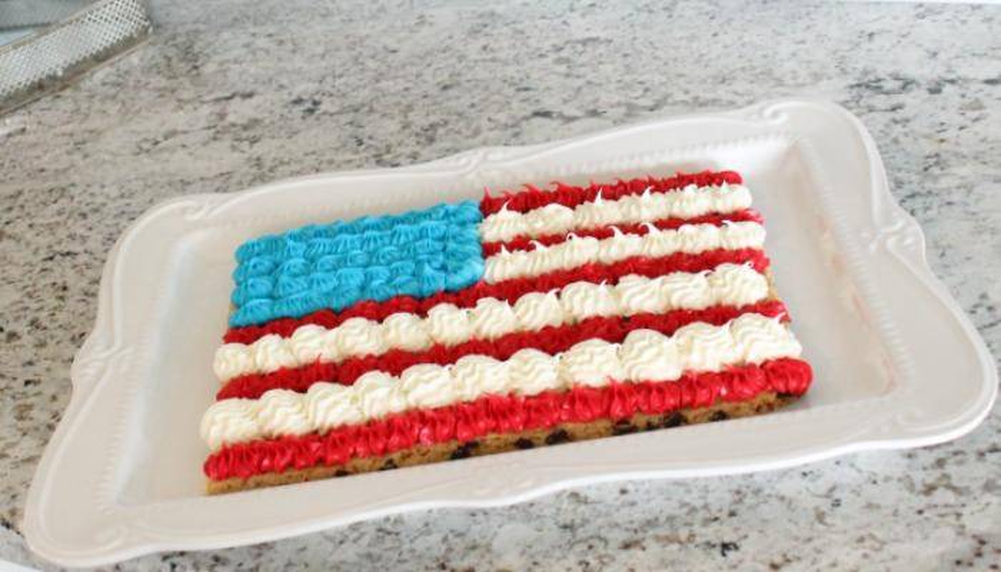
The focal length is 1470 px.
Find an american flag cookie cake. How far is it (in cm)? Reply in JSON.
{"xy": [496, 331], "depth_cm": 76.6}
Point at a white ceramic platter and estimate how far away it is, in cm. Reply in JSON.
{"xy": [817, 273], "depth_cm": 79.5}
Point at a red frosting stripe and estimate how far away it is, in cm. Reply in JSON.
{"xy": [504, 419], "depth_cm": 72.0}
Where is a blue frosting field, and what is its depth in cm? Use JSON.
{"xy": [358, 263], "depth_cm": 81.8}
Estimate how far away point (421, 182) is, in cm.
86.4
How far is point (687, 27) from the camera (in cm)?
100.9
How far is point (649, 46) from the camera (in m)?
0.998
